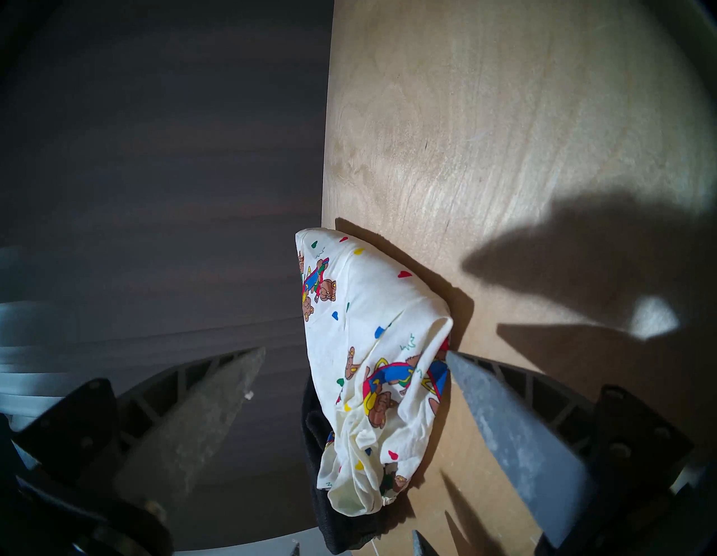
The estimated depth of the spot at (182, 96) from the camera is 24.5 inches.
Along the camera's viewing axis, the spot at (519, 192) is 4.2 inches out.
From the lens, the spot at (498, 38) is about 3.8 inches away.
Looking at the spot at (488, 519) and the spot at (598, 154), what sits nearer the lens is the spot at (598, 154).
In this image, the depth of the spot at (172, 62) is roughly 22.0 inches.
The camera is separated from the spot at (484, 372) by 3.4 inches.
